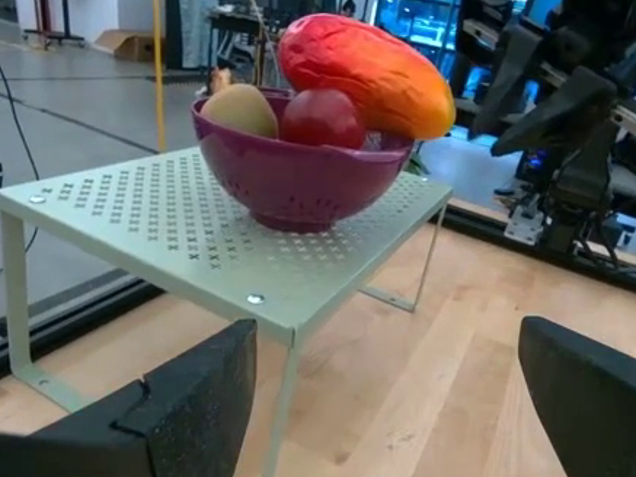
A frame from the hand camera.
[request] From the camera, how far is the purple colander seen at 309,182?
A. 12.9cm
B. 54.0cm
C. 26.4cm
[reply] C
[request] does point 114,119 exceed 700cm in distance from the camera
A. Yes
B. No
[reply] B
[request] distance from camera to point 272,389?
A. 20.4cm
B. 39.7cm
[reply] B
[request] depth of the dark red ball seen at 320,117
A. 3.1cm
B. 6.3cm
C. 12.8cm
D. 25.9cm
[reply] D
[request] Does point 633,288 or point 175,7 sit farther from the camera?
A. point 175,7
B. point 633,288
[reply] A
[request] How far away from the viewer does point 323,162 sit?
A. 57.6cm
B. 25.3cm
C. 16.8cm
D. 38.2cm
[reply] B
